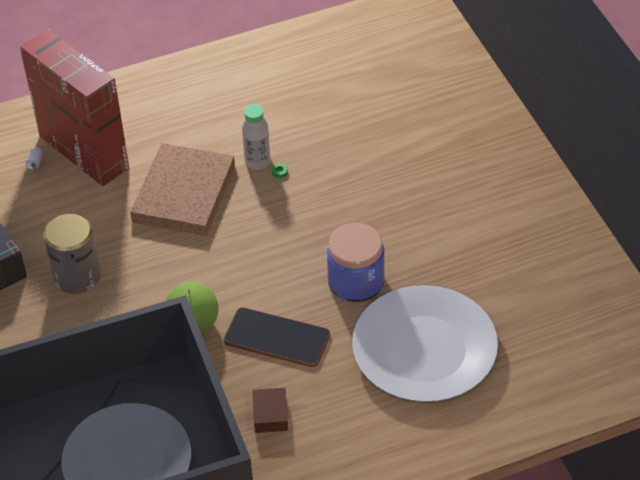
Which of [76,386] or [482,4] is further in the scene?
[482,4]

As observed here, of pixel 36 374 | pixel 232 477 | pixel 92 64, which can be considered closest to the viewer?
pixel 232 477

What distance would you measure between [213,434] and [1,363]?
31.7 centimetres

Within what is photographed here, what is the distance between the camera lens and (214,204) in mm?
2703

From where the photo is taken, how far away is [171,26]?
4.070m

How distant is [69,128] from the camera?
2.731 meters

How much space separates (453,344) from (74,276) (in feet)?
1.909

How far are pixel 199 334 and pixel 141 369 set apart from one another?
0.506ft

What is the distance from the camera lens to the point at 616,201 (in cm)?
261.8

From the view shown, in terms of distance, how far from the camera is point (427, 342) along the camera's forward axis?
2.537 meters

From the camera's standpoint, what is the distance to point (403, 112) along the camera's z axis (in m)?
2.859

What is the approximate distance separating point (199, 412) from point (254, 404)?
8.4 cm

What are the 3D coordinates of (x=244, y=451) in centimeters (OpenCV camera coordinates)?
(-10.1, 28.3, 228.1)

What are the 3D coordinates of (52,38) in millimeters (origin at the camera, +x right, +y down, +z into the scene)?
(-424, -319, 2700)

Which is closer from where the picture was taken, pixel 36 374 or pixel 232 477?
pixel 232 477

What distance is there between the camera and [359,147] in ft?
9.216

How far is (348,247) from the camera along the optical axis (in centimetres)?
254.3
